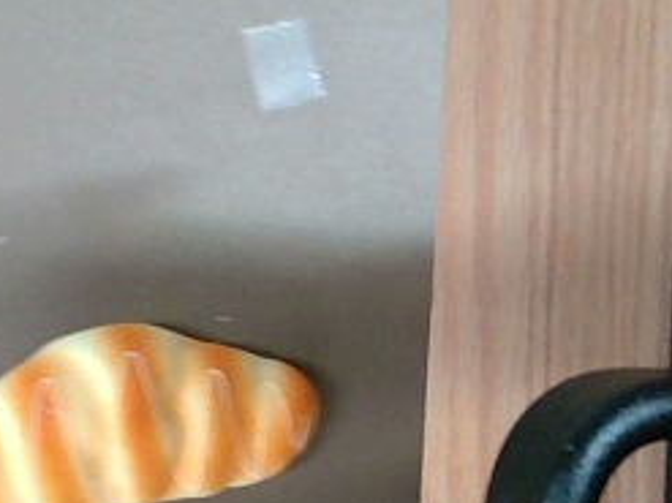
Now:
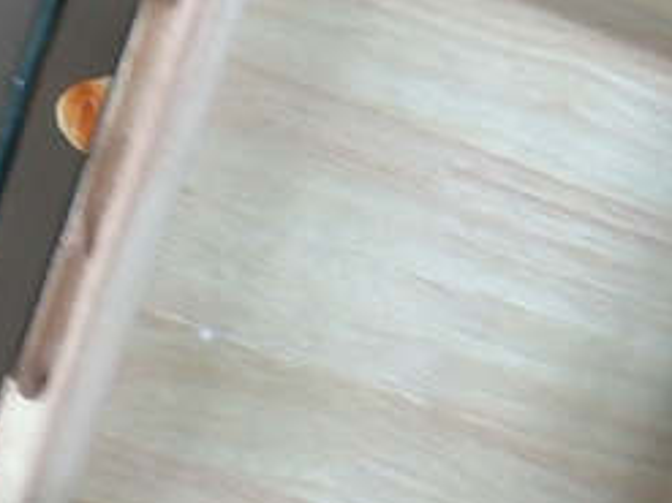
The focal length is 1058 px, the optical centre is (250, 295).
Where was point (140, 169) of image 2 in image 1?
out of view
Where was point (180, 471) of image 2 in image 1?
out of view
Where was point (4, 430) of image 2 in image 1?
out of view
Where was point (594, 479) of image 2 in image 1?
out of view
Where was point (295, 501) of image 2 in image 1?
out of view
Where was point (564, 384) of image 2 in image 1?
out of view
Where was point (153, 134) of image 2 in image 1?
out of view
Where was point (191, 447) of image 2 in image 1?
out of view
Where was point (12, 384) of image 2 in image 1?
out of view
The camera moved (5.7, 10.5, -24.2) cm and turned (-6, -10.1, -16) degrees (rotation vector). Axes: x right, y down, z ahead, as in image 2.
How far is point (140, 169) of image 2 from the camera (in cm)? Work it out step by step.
In image 1: out of view, so can't triangulate
Estimated depth ≈ 32.9 cm
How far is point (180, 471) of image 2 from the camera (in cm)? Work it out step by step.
In image 1: out of view, so can't triangulate
Estimated depth ≈ 44.0 cm
